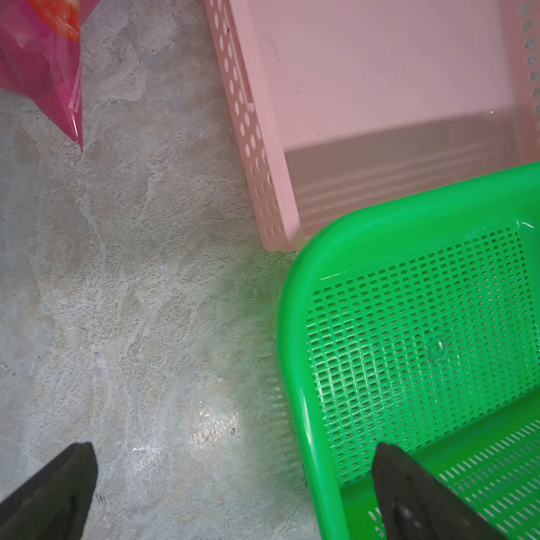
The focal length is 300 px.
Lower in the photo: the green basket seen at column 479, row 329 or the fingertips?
The fingertips.
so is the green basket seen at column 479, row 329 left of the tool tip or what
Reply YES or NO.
NO.
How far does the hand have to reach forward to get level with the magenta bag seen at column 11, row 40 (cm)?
10.4
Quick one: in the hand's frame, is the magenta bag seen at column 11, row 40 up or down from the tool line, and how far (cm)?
up: 11.7
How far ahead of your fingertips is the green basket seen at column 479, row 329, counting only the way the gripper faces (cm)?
18.5
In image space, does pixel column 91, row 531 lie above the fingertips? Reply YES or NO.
NO.
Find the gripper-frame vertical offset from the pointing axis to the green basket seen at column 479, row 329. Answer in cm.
down: 9.0
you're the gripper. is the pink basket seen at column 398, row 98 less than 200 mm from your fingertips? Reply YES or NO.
NO.
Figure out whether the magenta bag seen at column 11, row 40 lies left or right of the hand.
left
